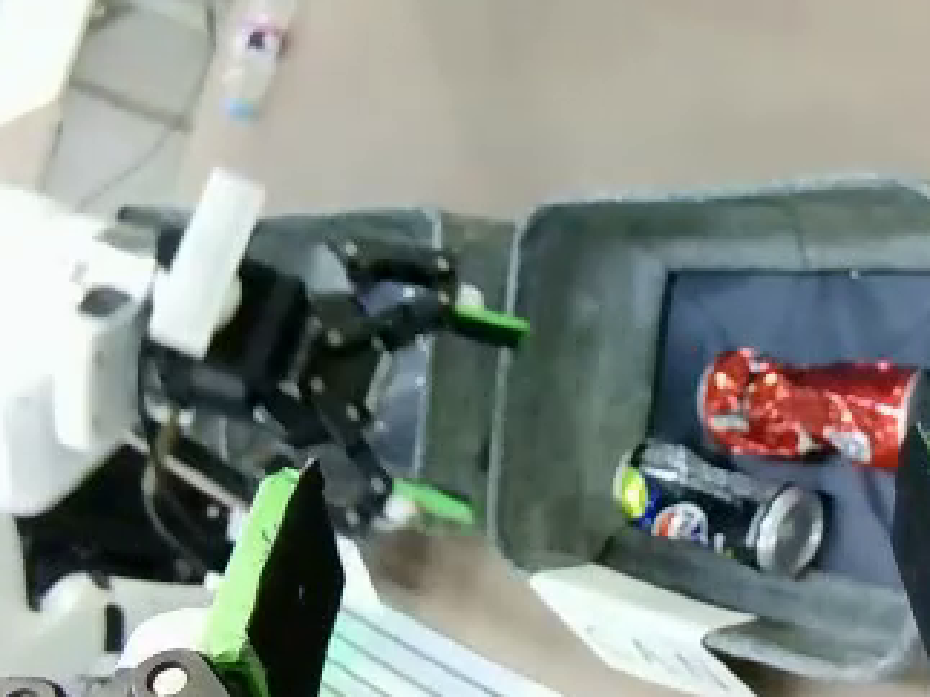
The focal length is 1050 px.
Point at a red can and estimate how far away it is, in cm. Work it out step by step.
Position in the image: (764, 407)
Endpoints: (810, 455), (818, 366)
Span in pixels = √((818 − 810)² + (455 − 366)²) = 89 px
Actual span ≈ 4.6 cm
Depth = focal length × actual span ÷ span in pixels = 1050 × 4.6 ÷ 89 = 54.3 cm
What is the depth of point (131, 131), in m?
2.690
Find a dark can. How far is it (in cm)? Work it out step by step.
Position in the image: (675, 493)
Endpoints: (705, 546), (732, 470)
Span in pixels = √((732 − 705)² + (546 − 470)²) = 81 px
Actual span ≈ 4.4 cm
Depth = focal length × actual span ÷ span in pixels = 1050 × 4.4 ÷ 81 = 57.0 cm
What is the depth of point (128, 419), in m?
0.452
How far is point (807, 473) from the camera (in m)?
0.554
